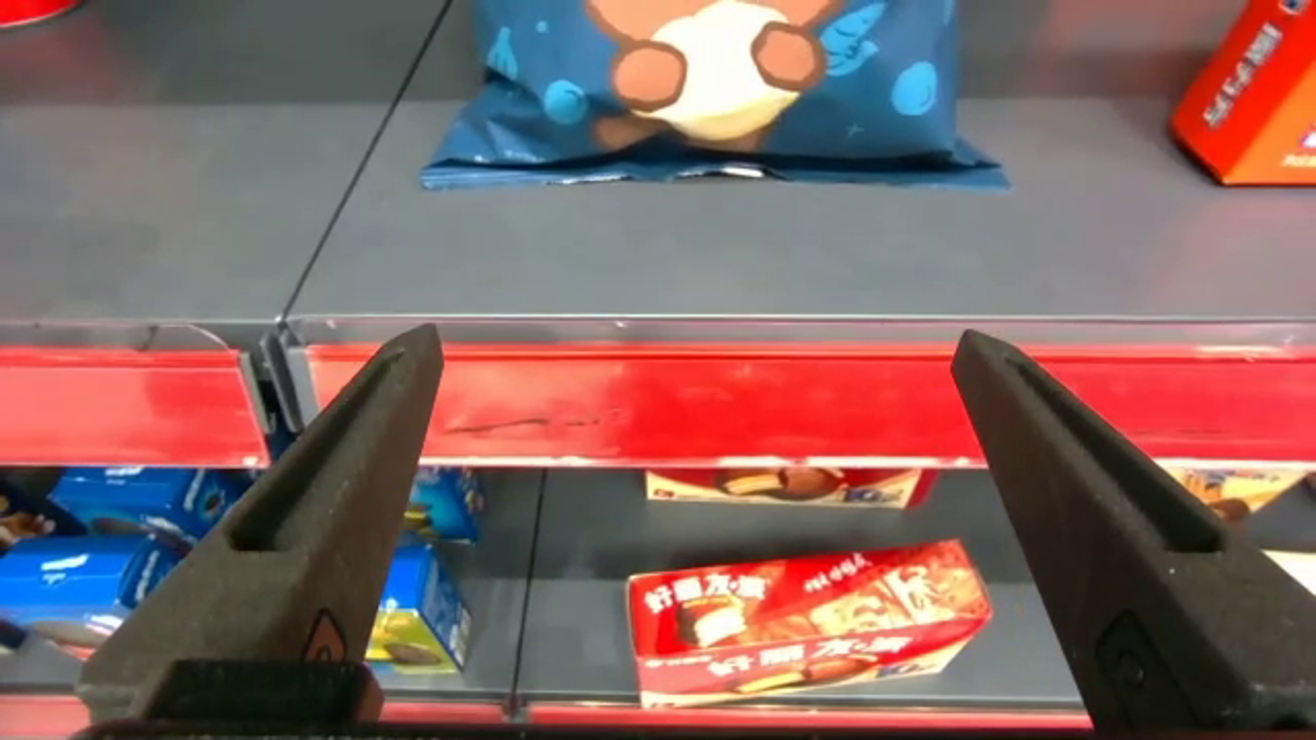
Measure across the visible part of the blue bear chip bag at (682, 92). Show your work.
True size ≈ 17.1 cm
Edges: (479, 94), (956, 90)
Size in pixels = √((956 - 479)² + (94 - 90)²) = 477 px
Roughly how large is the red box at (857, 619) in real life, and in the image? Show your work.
True size ≈ 24.7 cm
Edges: (634, 643), (989, 605)
Size in pixels = √((989 - 634)² + (643 - 605)²) = 357 px
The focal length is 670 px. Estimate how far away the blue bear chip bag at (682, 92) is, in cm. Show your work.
Depth = focal length × true size / size in pixels = 670 × 17.1 / 477 = 24.0 cm
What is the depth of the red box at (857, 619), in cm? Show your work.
Depth = focal length × true size / size in pixels = 670 × 24.7 / 357 = 46.4 cm
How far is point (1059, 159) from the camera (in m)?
0.262
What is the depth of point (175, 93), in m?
0.308
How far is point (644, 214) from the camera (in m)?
0.243
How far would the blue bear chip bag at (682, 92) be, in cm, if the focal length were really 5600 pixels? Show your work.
Depth = focal length × true size / size in pixels = 5600 × 17.1 / 477 = 200.8 cm
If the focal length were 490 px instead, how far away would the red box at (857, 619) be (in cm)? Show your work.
Depth = focal length × true size / size in pixels = 490 × 24.7 / 357 = 33.9 cm
